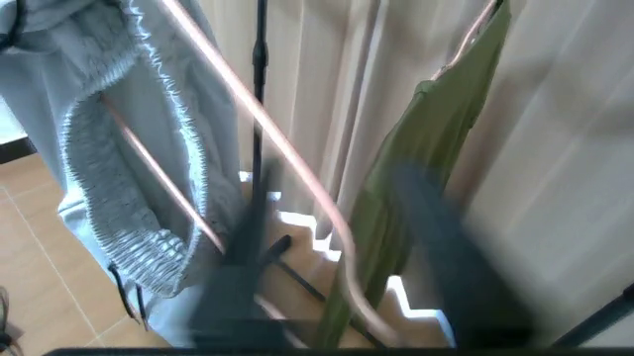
Range to the point at column 531, row 267?
77.7 centimetres.
Range to the point at column 298, row 262?
113.0 centimetres.
Range to the point at column 595, row 72?
50.8 centimetres.
Range to the point at column 586, row 109?
54.2 centimetres.
Range to the point at column 524, row 133?
62.0 centimetres.
Range to the point at column 605, row 274?
68.3 centimetres.
Where along the depth axis is the point at column 44, row 305, counting from the camera?
104.8 centimetres.
